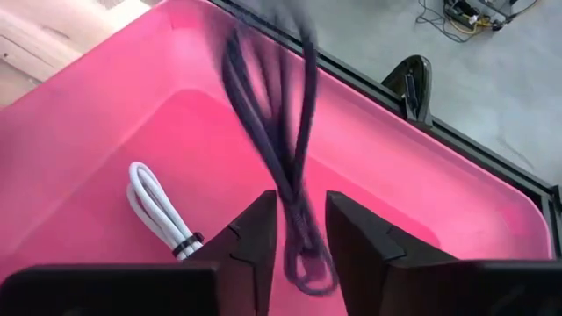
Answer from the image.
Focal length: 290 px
Please give the horizontal and the vertical move that line up the jaws with the pink bin at (x=133, y=105). [centimeters] Left by 10.1 cm and up by 2.3 cm
Along the approach vector, what's the offset from the TCP to the pink bin at (x=133, y=105) (centimeters)? 8.0 cm
